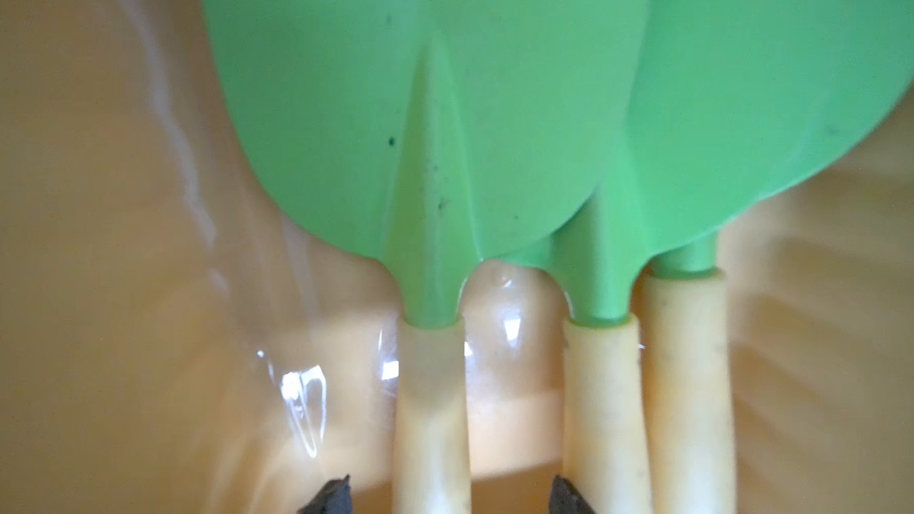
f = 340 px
Before approaching the lime-green shovel at <427, 123>, the arm must first move 0 in left and 3 in up.
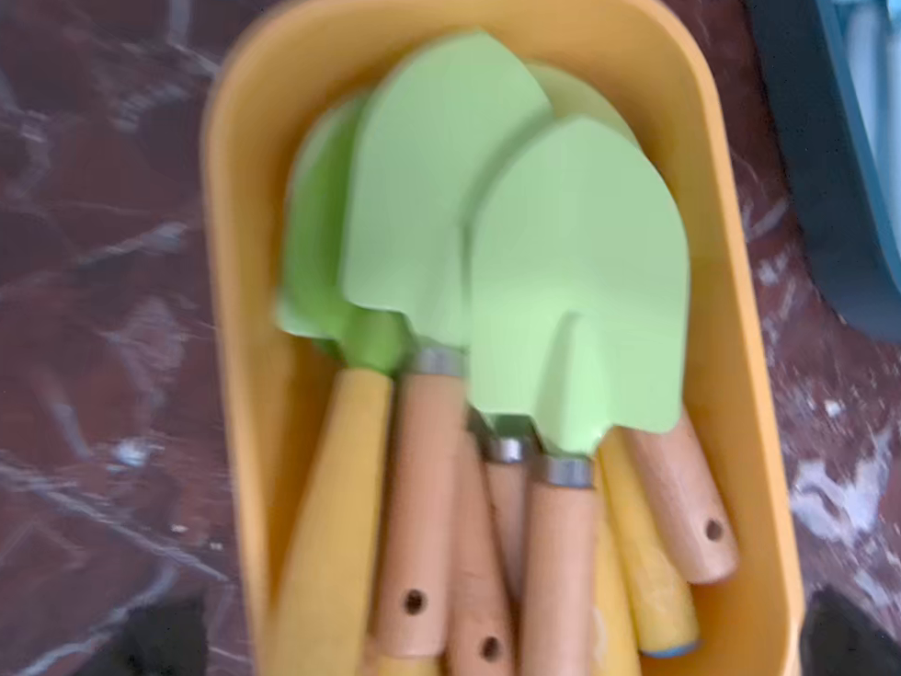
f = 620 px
Before approaching the shovel at <579, 238>, the arm must first move 1 in right and 0 in up.
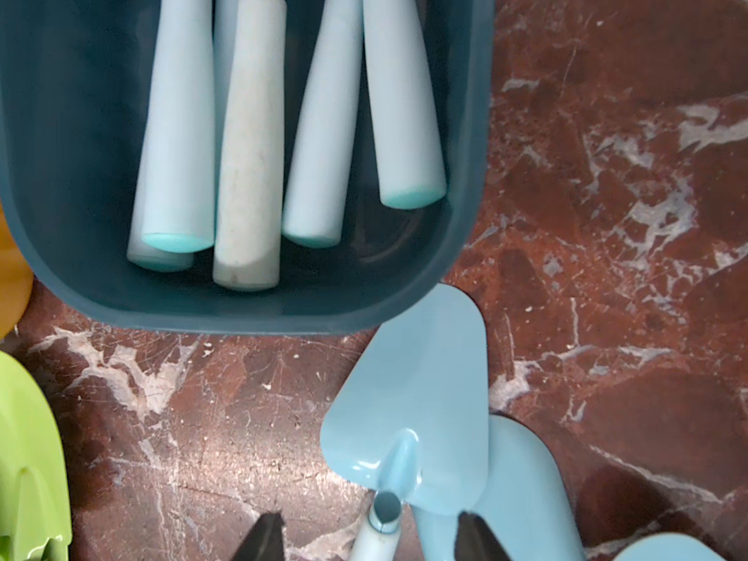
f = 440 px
Before approaching the dark blue storage box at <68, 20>, the arm must first move 5 in left and 4 in up.
